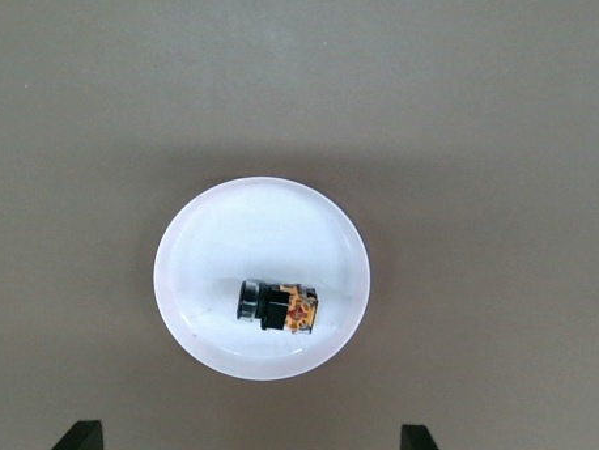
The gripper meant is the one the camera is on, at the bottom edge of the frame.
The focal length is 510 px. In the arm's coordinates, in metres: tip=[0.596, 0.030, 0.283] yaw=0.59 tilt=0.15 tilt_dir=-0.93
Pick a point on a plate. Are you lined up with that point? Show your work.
Plate: at (273, 230)
Where the gripper would land: (271, 235)
Gap right in the picture ≈ 0.002 m
Gap up in the picture ≈ 0.005 m
Picture right, in the arm's axes = (cos(yaw), sin(yaw)) = (cos(0.59), sin(0.59)) = (0.831, 0.556)
Picture up, in the arm's axes = (-sin(yaw), cos(yaw)) = (-0.556, 0.831)
Move = gap right * picture right + gap up * picture up = 0.002 * (0.831, 0.556) + 0.005 * (-0.556, 0.831) = (-0.001, 0.005) m
Goal = tip + move = (0.596, 0.030) + (-0.001, 0.005) = (0.595, 0.035) m
Length of the move = sqrt((-0.001)^2 + 0.005^2) = 0.005 m
Lined up (within 0.02 m)? 0.005 < 0.02, so yes
